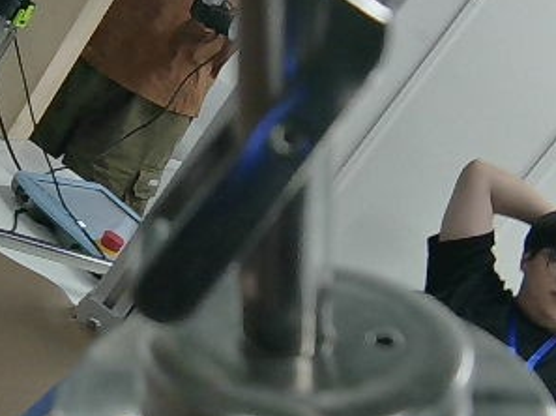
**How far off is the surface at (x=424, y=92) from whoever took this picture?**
248.4 cm

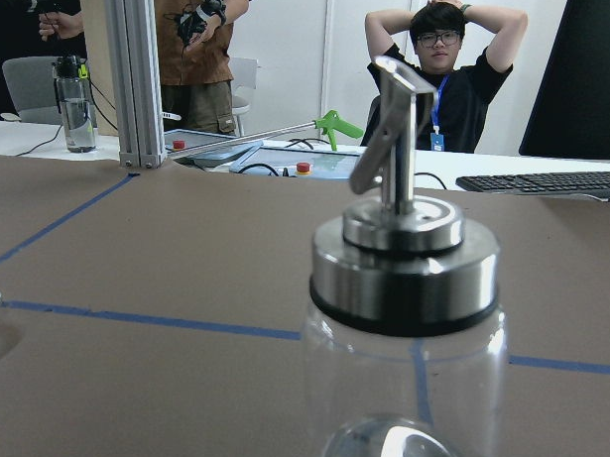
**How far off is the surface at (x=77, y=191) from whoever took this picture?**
62.4 cm

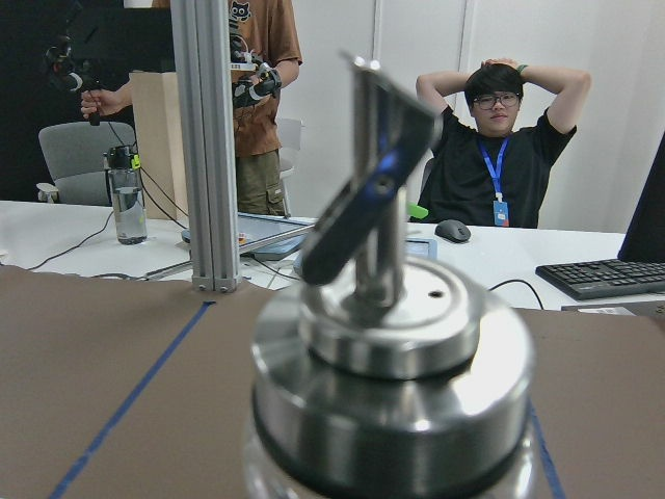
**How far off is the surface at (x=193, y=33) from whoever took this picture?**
57.7 cm

